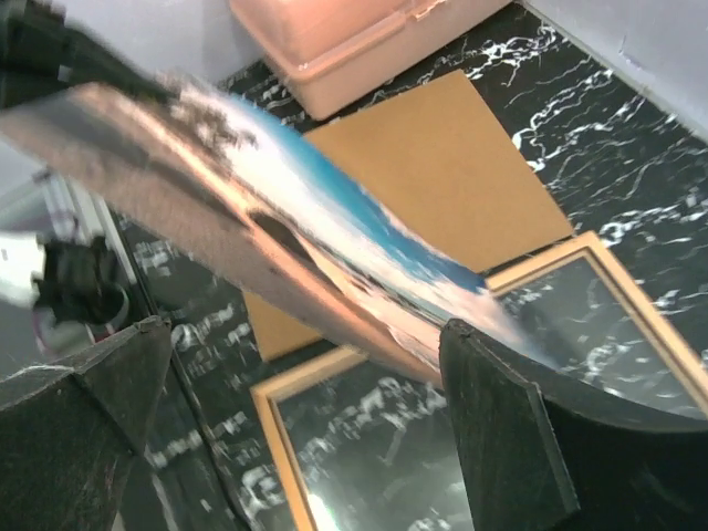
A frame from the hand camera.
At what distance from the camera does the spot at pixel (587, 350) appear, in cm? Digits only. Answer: 53.0
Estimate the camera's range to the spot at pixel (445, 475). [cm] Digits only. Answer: 49.8
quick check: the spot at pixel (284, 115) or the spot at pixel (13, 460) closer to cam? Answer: spot at pixel (13, 460)
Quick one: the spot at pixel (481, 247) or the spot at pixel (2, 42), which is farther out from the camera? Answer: spot at pixel (481, 247)
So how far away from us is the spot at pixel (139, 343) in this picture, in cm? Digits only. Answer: 12.0
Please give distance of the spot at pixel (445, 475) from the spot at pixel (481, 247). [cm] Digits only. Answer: 26.5
